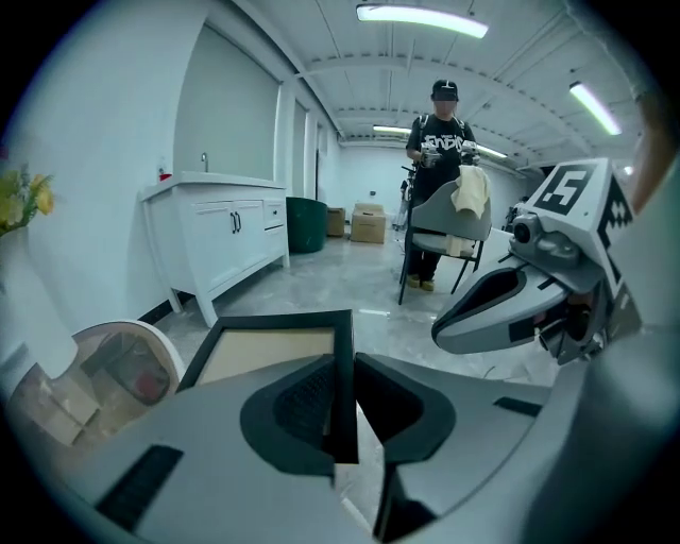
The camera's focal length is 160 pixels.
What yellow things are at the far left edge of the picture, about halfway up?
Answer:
Flowers
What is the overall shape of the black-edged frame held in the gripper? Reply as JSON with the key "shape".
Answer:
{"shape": "rectangular"}
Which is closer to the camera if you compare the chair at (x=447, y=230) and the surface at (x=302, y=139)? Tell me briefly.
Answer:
The chair at (x=447, y=230), it seems.
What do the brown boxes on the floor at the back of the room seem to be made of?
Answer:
Cardboard
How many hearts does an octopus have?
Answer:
An octopus has three hearts.
